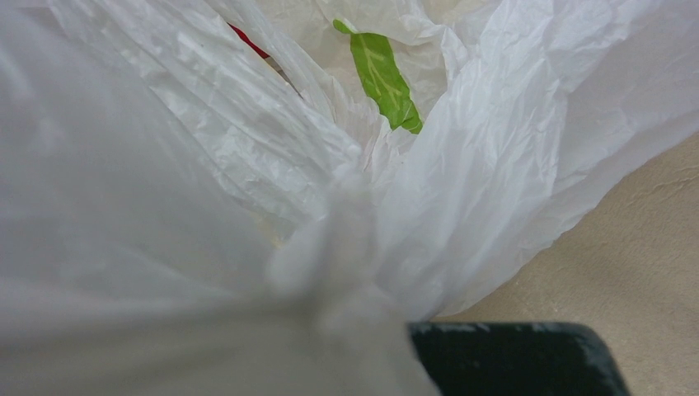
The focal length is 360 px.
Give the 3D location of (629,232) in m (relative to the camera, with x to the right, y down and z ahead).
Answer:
(0.139, 0.015, 0.180)

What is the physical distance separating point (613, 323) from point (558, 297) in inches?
1.03

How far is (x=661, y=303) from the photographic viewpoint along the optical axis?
0.555 ft

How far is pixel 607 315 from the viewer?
17.5cm

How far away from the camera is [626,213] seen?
0.182 meters

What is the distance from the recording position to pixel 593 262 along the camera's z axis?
18.2 cm

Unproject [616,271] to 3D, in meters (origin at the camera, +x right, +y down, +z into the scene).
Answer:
(0.131, 0.035, 0.178)

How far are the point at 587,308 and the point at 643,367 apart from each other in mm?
33

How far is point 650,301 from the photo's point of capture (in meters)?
0.171

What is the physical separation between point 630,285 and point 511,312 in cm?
5.8

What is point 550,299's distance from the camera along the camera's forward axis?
0.184 metres

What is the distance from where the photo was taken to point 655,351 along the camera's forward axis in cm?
16.6

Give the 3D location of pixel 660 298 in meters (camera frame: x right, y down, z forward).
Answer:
(0.146, 0.046, 0.170)

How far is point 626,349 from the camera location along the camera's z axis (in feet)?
0.555

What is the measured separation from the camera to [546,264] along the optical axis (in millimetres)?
188
